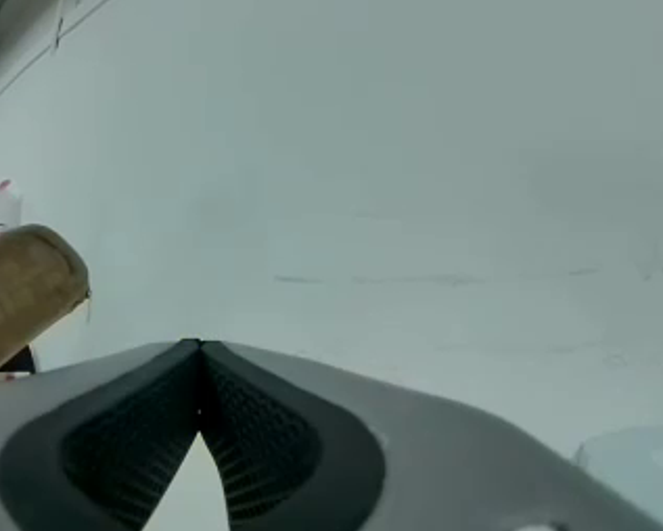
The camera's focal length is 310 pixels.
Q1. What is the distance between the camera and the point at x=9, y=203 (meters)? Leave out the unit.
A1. 0.829

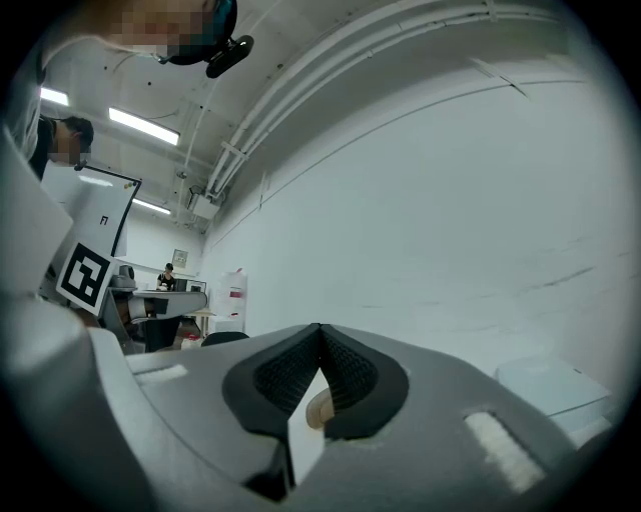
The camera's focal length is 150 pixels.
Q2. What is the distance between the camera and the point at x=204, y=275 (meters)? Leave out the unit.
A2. 3.104

